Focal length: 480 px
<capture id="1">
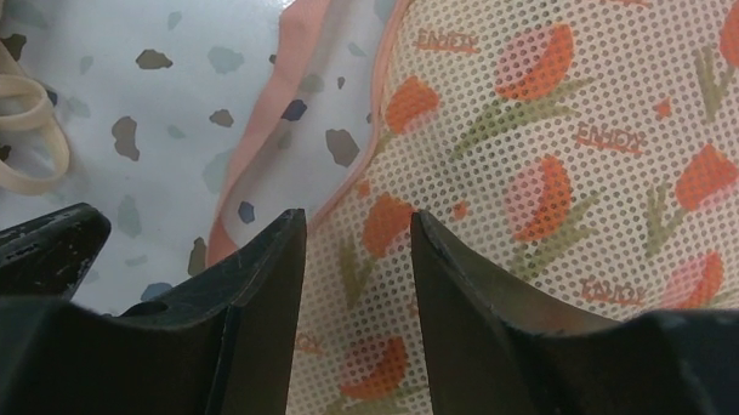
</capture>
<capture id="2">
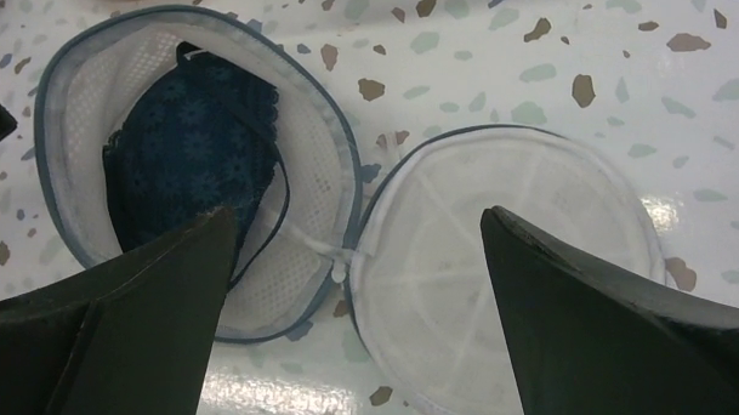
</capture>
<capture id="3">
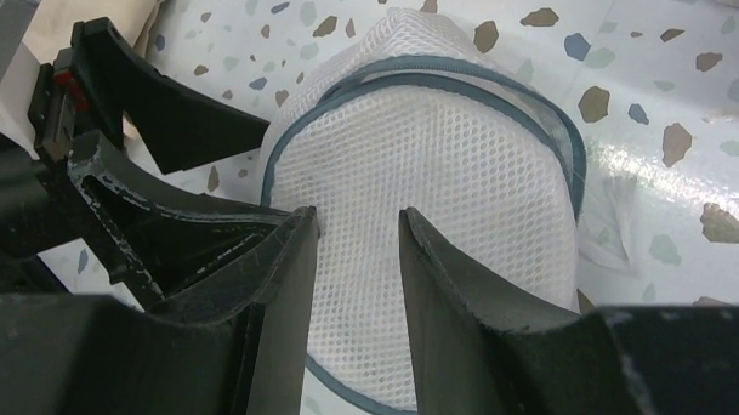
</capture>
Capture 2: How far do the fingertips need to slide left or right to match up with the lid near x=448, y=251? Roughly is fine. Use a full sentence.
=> The lateral move that lines the hand up with the lid near x=448, y=251 is 5 cm right.
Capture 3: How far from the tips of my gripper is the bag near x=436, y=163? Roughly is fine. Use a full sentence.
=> From the end effector fingertips to the bag near x=436, y=163 it is 8 cm.
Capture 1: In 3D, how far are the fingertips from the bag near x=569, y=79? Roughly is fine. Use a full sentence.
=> The distance from the fingertips to the bag near x=569, y=79 is 8 cm.
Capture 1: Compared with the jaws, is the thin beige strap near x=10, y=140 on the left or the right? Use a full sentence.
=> Relative to the gripper, the thin beige strap near x=10, y=140 is on the left.
